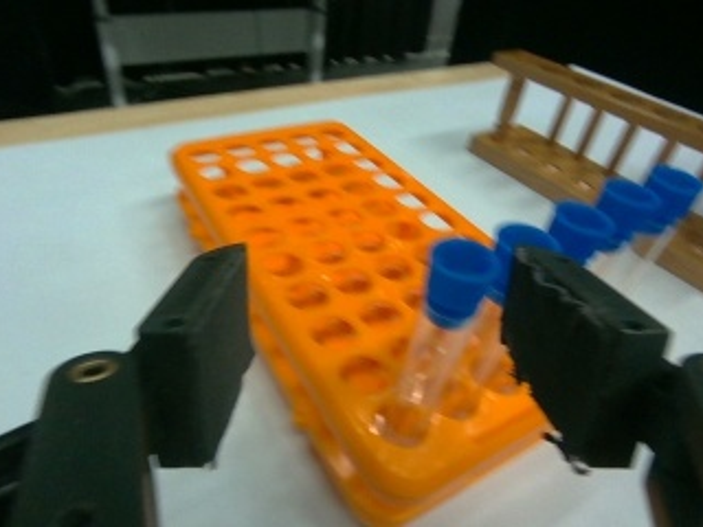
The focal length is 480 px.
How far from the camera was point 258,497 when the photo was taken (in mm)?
183

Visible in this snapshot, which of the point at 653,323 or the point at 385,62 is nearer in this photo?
the point at 653,323

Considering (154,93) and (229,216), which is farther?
(154,93)

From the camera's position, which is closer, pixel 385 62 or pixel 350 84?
pixel 350 84

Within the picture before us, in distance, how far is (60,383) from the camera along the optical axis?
6.4 cm

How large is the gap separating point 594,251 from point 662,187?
0.040 meters

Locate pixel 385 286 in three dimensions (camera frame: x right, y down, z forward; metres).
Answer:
(0.015, 0.010, 0.212)

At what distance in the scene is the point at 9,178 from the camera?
1.072ft

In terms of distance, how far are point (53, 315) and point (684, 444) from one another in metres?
0.263

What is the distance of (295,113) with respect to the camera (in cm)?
46.6

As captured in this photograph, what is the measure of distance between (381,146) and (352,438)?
31.9 centimetres

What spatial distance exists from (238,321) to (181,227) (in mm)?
237

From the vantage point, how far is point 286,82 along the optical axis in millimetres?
2207

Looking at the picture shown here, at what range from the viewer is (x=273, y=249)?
22.3 cm

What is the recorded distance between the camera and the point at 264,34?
1760 millimetres

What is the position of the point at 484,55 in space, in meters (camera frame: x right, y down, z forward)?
(0.422, -0.661, 1.530)

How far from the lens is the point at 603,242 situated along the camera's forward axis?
5.21 inches

